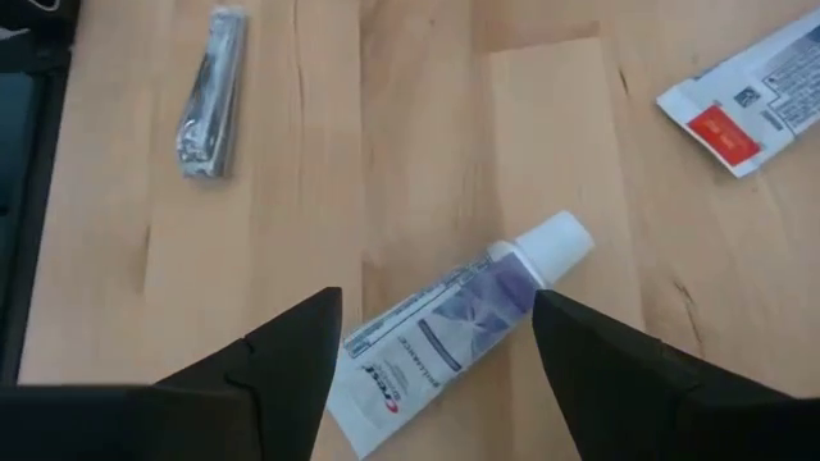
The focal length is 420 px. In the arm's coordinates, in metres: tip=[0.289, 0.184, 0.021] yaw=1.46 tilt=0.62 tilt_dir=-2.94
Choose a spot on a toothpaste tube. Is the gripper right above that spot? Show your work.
Toothpaste tube: at (451, 328)
Where the gripper would land: (453, 307)
Offset right in the image ≈ 0.000 m
Offset up in the image ≈ -0.006 m
Image right, in the arm's axes = (cos(yaw), sin(yaw)) = (cos(1.46), sin(1.46)) = (0.111, 0.994)
Image up, in the arm's axes = (-sin(yaw), cos(yaw)) = (-0.994, 0.111)
Move = offset right × image right + offset up × image up = 0.000 × (0.111, 0.994) + (-0.006) × (-0.994, 0.111) = (0.006, -0.001) m
New position = tip + move = (0.289, 0.184) + (0.006, -0.001) = (0.295, 0.183) m
Distance to move = √(0.006² + (-0.001)²) = 0.006 m
Lined up (within 0.02 m)? 0.006 < 0.02, so yes
